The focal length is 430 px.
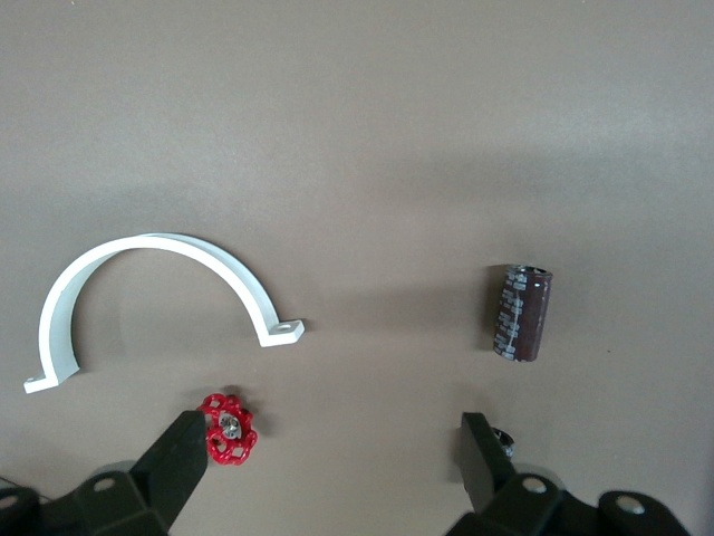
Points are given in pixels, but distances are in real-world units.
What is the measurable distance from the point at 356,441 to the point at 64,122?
0.307 metres

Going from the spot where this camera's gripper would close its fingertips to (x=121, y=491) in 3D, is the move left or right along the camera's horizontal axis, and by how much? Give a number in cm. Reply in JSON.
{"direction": "left", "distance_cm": 4.7}

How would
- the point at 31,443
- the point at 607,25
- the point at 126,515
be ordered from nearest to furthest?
the point at 126,515 < the point at 607,25 < the point at 31,443

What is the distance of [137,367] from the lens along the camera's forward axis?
1.061 ft

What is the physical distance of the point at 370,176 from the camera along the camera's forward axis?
0.961 feet

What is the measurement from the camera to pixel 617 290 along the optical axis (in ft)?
1.022

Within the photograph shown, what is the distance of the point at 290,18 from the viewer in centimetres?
27.1

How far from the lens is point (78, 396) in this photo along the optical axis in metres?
0.329

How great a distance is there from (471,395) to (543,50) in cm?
24.5

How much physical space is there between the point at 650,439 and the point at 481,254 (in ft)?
0.678

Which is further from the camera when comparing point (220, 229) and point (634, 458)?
point (634, 458)

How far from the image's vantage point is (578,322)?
0.317 m

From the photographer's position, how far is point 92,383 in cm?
32.6

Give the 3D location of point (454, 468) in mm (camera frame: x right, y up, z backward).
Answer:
(75, -156, -343)

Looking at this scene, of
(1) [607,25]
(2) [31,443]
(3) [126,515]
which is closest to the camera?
(3) [126,515]

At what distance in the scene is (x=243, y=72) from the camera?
10.94 inches

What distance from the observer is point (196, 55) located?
27.6 centimetres

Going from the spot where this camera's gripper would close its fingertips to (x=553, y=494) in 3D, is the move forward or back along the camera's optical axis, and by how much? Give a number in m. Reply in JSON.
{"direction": "back", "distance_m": 0.063}

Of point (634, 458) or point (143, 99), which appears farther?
point (634, 458)

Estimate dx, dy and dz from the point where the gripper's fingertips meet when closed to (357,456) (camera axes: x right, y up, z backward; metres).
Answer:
(0.008, -0.083, -0.176)

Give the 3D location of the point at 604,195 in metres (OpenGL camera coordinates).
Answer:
(0.168, 0.053, -0.296)

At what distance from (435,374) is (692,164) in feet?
0.750

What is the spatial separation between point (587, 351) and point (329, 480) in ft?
0.734

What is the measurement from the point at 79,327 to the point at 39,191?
10.0 centimetres

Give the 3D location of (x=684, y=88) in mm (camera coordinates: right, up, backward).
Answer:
(212, 120, -281)

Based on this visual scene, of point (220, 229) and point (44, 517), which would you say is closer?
point (44, 517)

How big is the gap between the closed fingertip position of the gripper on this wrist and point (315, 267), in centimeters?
15.9
